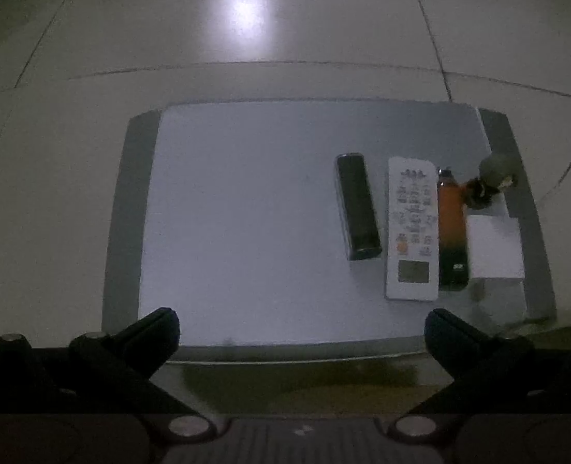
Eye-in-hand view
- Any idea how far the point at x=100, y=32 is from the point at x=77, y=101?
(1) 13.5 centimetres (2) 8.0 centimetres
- 1
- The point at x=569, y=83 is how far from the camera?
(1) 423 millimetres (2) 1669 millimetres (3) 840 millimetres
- 1
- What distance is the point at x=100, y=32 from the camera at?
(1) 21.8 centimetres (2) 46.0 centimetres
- 2
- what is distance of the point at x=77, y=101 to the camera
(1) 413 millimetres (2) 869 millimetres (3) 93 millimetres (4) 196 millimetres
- 1
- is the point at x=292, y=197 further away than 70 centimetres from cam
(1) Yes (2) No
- 2
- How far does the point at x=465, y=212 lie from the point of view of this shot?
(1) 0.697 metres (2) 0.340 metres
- 2
